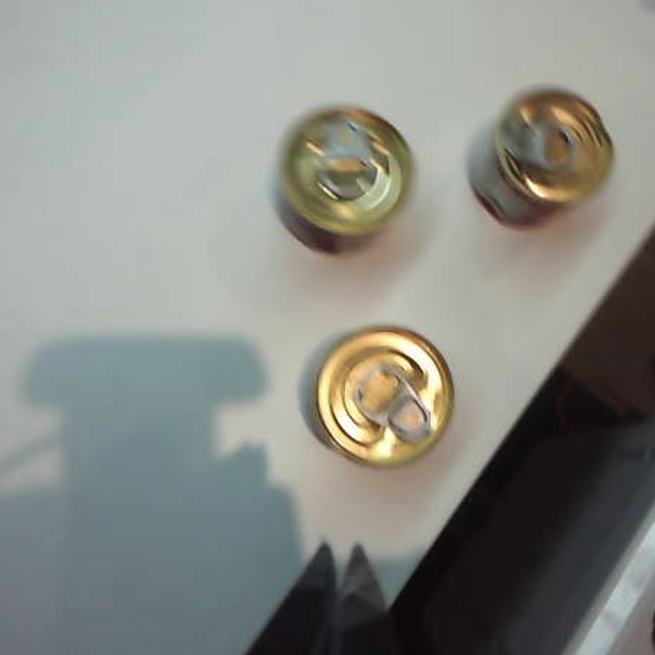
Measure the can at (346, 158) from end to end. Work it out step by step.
Physical size ≈ 6.1 cm
Edge pixels: (346, 106), (346, 249)
Size in the image = 249 − 106 = 143 px
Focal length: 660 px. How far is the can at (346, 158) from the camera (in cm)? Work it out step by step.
Depth = focal length × physical size / size in the image = 660 × 6.1 / 143 = 28.2 cm
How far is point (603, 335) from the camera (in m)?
1.11
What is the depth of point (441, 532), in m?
0.28
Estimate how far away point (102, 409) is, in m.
0.26
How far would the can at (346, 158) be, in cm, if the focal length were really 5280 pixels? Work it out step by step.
Depth = focal length × physical size / size in the image = 5280 × 6.1 / 143 = 225.2 cm
